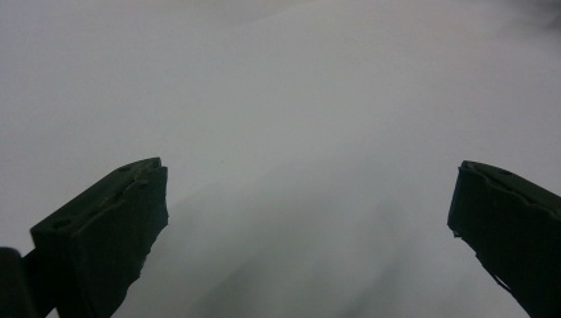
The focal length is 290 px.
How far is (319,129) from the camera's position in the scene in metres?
0.18

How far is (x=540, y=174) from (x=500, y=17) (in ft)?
0.76

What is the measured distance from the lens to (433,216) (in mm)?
148

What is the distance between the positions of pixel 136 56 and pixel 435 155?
0.740 ft

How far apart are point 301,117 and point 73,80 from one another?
0.16 m

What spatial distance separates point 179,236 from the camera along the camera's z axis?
0.434 feet

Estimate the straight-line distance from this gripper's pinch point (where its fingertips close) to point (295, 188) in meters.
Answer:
0.04

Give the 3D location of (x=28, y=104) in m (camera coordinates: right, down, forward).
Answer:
(-0.160, -0.035, 0.181)

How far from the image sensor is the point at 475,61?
0.25 metres

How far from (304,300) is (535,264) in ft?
0.26

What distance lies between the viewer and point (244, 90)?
203mm

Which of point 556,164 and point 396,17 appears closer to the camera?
point 556,164

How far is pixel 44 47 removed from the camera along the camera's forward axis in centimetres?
22.2

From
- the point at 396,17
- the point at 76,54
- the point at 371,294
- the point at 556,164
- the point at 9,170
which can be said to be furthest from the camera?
the point at 396,17

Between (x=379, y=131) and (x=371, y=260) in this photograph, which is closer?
(x=371, y=260)

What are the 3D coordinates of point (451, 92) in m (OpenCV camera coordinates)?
(0.131, -0.052, 0.219)

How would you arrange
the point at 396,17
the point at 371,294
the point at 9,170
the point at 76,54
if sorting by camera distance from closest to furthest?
the point at 371,294 < the point at 9,170 < the point at 76,54 < the point at 396,17

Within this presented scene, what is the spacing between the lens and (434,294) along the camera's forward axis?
123 mm

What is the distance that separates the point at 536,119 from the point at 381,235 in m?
0.16

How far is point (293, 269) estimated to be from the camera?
12.6 centimetres

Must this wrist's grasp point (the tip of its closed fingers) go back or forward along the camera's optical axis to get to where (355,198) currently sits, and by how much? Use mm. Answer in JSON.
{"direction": "forward", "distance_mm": 39}

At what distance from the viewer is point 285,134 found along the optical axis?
0.18 metres

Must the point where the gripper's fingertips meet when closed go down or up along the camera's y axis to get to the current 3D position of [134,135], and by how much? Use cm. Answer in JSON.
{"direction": "up", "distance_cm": 2.1}

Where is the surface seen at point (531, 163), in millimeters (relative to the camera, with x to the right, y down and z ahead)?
(155, 3, 176)

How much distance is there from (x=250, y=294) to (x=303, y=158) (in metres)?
0.08

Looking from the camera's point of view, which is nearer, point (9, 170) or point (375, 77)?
point (9, 170)

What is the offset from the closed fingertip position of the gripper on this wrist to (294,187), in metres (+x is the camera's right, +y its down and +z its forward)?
(-0.002, 0.008, 0.041)
